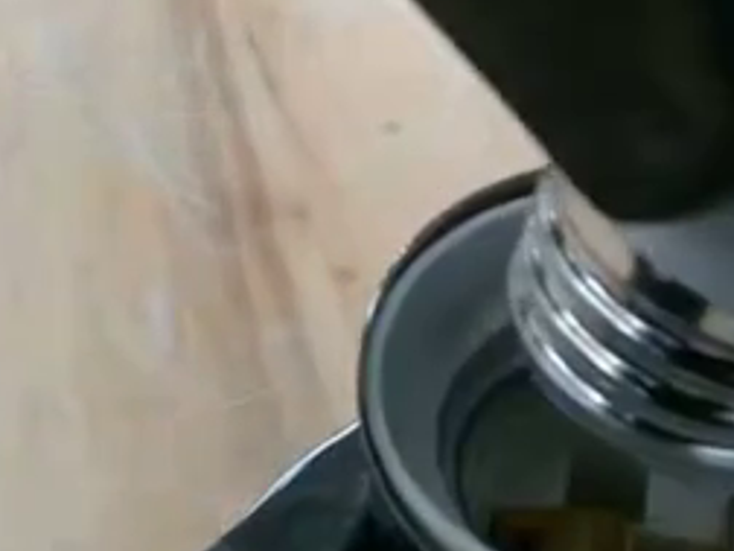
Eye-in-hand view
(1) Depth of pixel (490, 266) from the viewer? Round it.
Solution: approx. 8 cm
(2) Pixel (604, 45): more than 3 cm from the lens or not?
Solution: yes
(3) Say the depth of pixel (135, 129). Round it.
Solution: approx. 21 cm
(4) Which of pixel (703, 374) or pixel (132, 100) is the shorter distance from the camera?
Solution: pixel (703, 374)
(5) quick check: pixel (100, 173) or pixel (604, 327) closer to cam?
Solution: pixel (604, 327)
